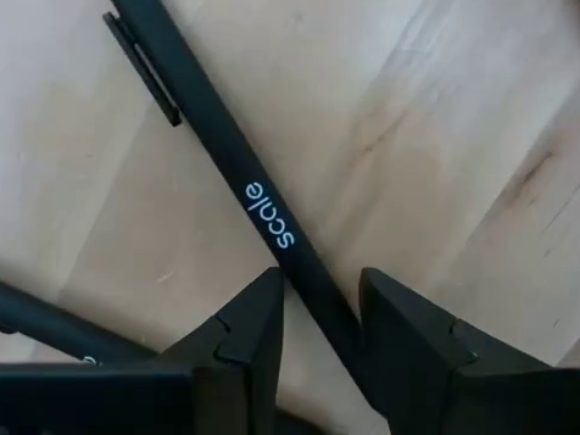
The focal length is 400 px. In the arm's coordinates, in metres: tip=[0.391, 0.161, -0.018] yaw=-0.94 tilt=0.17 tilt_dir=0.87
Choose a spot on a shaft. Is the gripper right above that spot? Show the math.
Shaft: pixel (314, 289)
Where the gripper would land: (329, 288)
Error right in the image ≈ -0.005 m
Error up in the image ≈ 0.002 m
Image right, in the arm's axes = (cos(yaw), sin(yaw)) = (cos(-0.94), sin(-0.94)) = (0.590, -0.808)
Image up, in the arm's axes = (-sin(yaw), cos(yaw)) = (0.808, 0.590)
Move = error right × image right + error up × image up = -0.005 × (0.590, -0.808) + 0.002 × (0.808, 0.590) = (-0.001, 0.005) m
Goal = tip + move = (0.391, 0.161) + (-0.001, 0.005) = (0.390, 0.166) m
Distance to move = √((-0.001)² + 0.005²) = 0.005 m
Lined up (within 0.02 m)? 0.005 < 0.02, so yes
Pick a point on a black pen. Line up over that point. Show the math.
Black pen: pixel (267, 216)
Where the gripper would land: (329, 288)
Error right in the image ≈ -0.016 m
Error up in the image ≈ 0.022 m
Image right, in the arm's axes = (cos(yaw), sin(yaw)) = (cos(-0.94), sin(-0.94)) = (0.590, -0.808)
Image up, in the arm's axes = (-sin(yaw), cos(yaw)) = (0.808, 0.590)
Move = error right × image right + error up × image up = -0.016 × (0.590, -0.808) + 0.022 × (0.808, 0.590) = (0.008, 0.026) m
Goal = tip + move = (0.391, 0.161) + (0.008, 0.026) = (0.399, 0.187) m
Distance to move = √(0.008² + 0.026²) = 0.027 m
Lined up before the move (within 0.02 m)? 0.027 ≥ 0.02, so no
